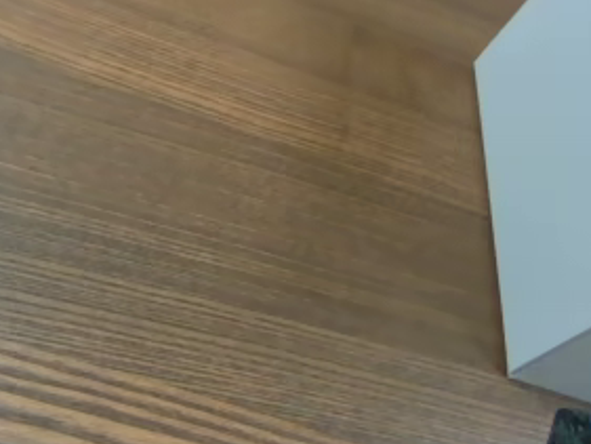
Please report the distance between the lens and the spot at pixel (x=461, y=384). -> Somewhere near 26cm.
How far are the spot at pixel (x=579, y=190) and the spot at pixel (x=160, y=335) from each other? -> The distance is about 16cm.
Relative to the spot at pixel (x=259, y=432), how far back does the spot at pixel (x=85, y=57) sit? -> Around 6cm, I think.
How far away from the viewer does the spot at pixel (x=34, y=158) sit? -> 24cm or so.
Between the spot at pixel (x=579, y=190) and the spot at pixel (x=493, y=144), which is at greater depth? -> The spot at pixel (x=493, y=144) is deeper.
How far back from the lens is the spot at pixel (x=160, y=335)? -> 22cm or so.
